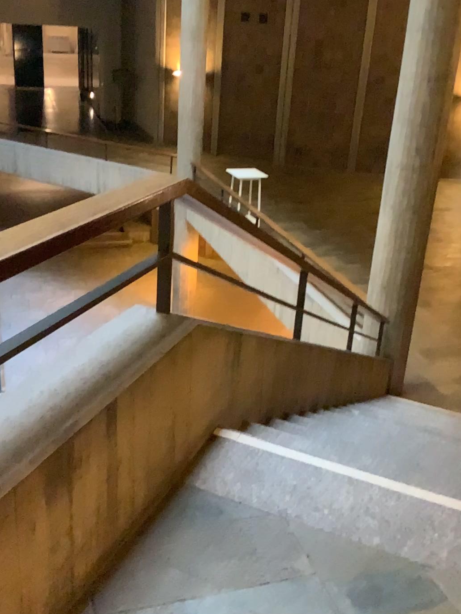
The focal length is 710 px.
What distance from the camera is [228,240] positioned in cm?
288

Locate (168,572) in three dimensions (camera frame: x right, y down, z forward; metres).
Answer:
(-0.17, 0.71, 1.95)

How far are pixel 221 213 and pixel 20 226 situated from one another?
3.91ft

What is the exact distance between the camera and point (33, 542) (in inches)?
63.1

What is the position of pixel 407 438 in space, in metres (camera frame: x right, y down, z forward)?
(0.82, 0.61, 3.36)

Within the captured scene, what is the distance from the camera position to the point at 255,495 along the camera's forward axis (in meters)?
2.26

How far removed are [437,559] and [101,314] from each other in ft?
4.04

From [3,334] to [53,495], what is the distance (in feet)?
1.27

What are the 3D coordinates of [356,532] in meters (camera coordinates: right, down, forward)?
(0.37, 0.66, 2.14)

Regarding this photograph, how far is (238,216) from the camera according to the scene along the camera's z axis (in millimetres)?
2631

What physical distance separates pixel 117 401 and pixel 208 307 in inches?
35.4

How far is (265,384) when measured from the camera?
3.17 metres

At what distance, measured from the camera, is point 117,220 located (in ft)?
5.89

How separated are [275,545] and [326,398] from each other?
6.04 ft

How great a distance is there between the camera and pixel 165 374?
2.09 metres

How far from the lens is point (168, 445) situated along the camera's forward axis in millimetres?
2226

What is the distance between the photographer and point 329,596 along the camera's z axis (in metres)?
1.91
